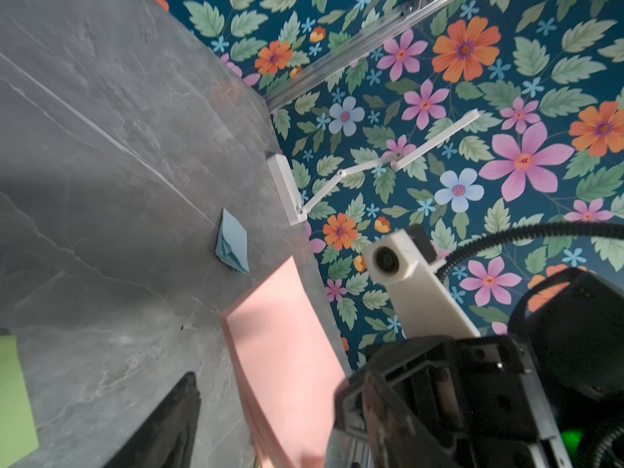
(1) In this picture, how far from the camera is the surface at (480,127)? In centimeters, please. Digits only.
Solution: 59.3
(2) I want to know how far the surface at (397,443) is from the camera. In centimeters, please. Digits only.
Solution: 8.0
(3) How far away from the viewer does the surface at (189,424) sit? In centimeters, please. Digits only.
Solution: 7.5
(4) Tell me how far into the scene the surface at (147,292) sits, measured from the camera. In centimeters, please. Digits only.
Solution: 20.0
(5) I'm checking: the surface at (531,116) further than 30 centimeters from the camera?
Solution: yes
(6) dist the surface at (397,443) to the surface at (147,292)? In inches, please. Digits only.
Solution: 7.9
